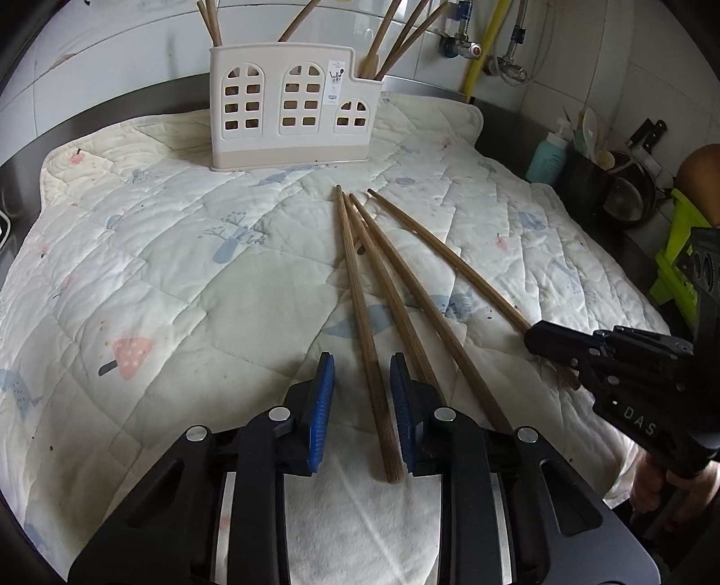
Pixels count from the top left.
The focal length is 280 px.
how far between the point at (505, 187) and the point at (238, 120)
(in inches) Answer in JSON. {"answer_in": 14.2}
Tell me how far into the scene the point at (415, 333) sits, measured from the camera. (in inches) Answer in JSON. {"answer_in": 5.6}
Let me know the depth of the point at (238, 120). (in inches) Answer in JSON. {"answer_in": 8.8}
